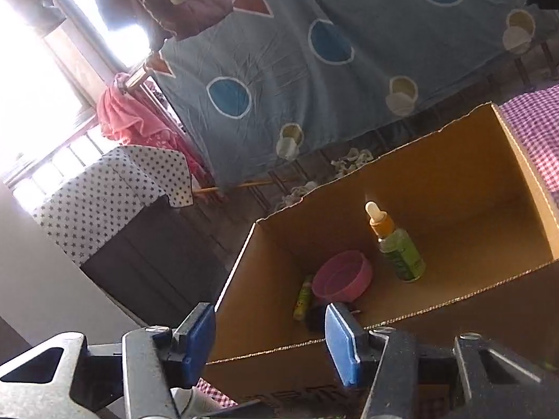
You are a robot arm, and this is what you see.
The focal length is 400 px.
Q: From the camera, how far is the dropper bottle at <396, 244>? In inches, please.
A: Approx. 13.7 in
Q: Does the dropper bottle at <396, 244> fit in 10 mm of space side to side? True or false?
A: False
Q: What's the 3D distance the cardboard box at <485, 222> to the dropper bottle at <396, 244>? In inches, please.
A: Approx. 3.9 in
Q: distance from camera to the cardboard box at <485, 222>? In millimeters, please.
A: Approx. 352 mm
